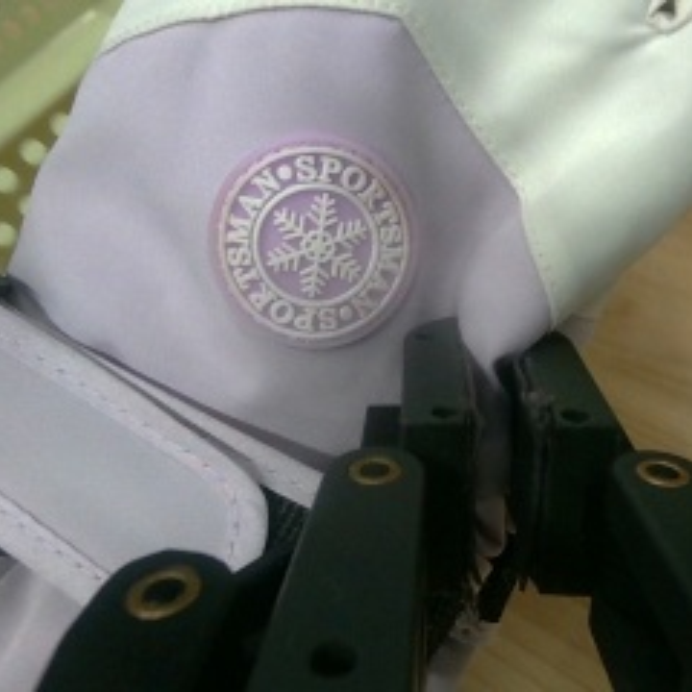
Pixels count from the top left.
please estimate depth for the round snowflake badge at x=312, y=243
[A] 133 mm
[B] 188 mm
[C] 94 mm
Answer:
[C]
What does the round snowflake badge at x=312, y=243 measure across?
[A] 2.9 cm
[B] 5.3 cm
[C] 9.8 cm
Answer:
[A]
